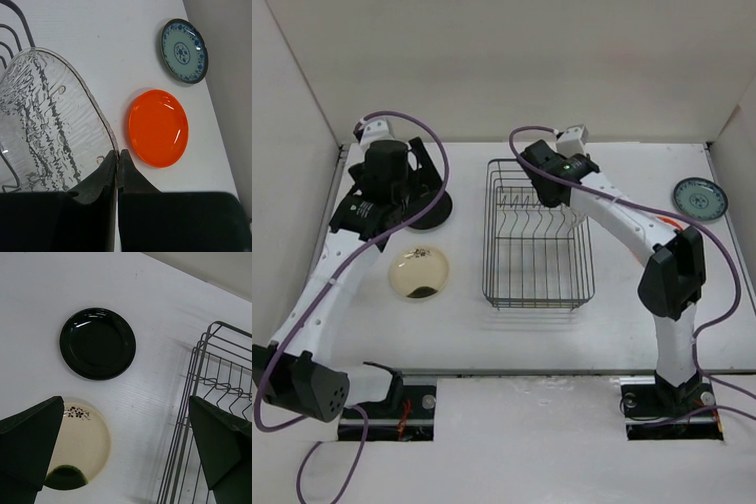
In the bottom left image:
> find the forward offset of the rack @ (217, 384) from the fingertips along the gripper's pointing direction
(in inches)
8.4 inches.
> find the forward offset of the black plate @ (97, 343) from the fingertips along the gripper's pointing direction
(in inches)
9.6 inches.
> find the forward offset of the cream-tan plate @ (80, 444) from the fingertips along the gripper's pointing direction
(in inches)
2.7 inches.
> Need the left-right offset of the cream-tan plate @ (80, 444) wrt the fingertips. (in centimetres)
9.1 centimetres to the left.
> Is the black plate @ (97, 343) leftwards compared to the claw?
Yes.
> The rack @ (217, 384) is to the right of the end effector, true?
Yes.
